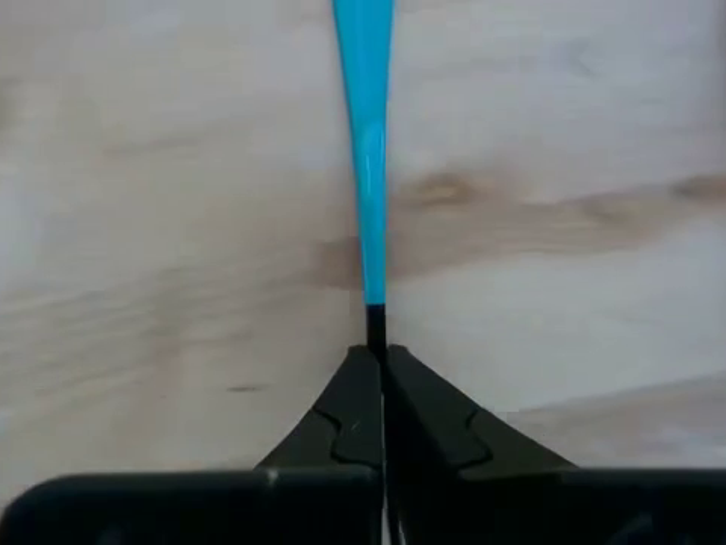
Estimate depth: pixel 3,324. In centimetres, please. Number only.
10.9
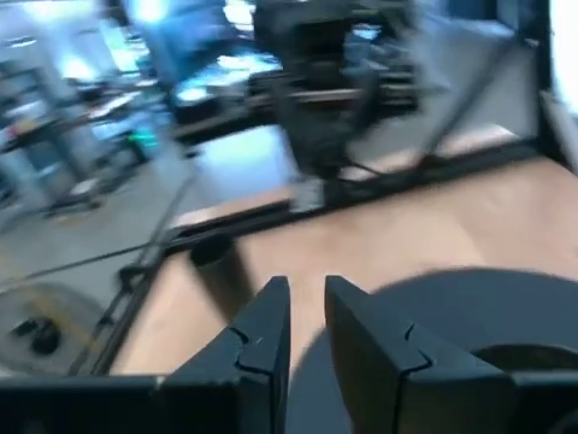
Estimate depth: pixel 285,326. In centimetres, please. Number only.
7.8
